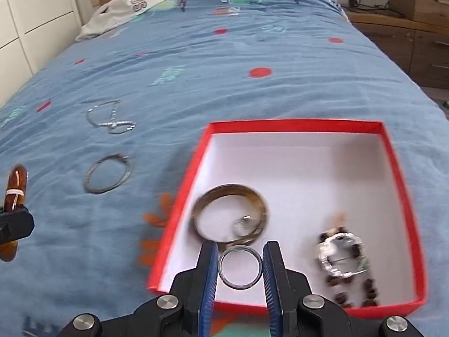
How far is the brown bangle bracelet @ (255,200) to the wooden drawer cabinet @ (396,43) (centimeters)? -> Roughly 153.6 cm in a straight line.
